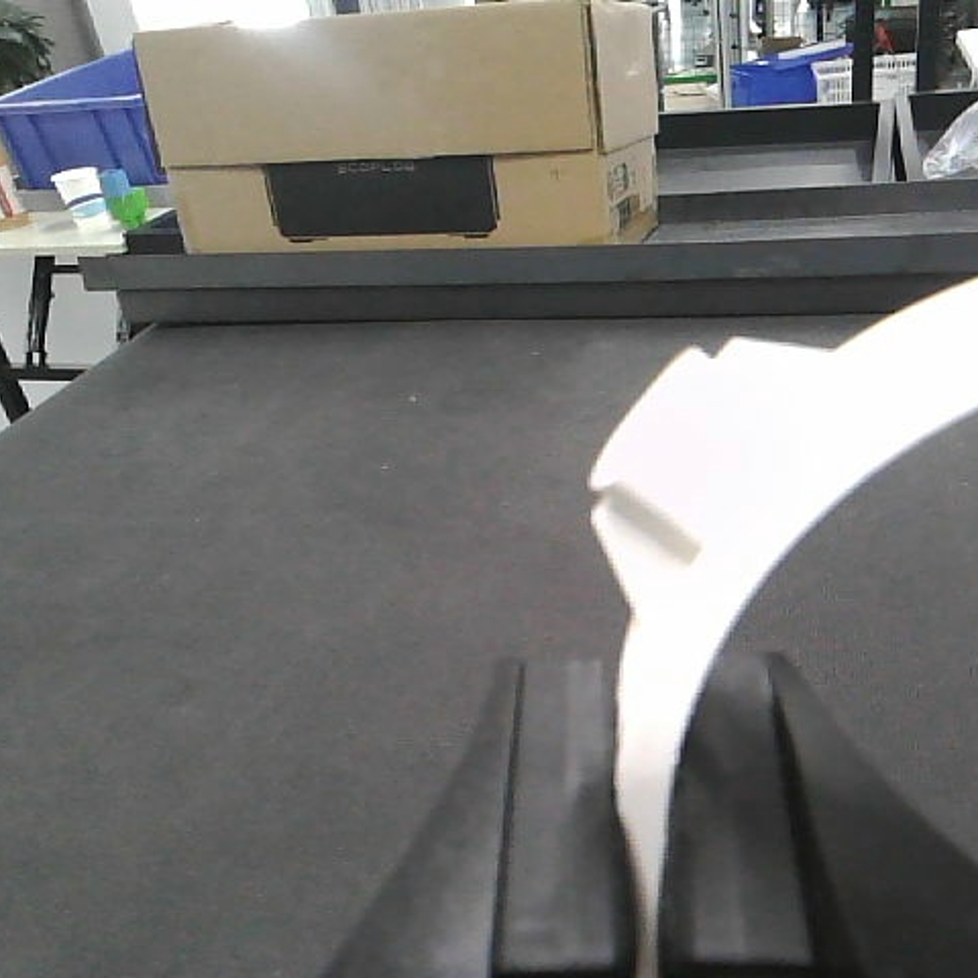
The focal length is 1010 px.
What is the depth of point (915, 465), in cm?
69.4
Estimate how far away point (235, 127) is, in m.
1.027
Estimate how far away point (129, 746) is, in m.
0.561
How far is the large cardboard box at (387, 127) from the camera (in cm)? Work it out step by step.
Real size: about 52.3 cm
Edges: (155, 136), (658, 118)
Apparent size = sqrt((658 - 155)^2 + (136 - 118)^2) = 503 px
Distance from the camera = focal length * real size / apparent size = 1010 * 52.3 / 503 = 105.0 cm
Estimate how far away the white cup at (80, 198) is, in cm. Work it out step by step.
Real size: about 8.8 cm
Edges: (73, 170), (89, 227)
Apparent size = sqrt((89 - 73)^2 + (227 - 170)^2) = 59 px
Distance from the camera = focal length * real size / apparent size = 1010 * 8.8 / 59 = 150.6 cm
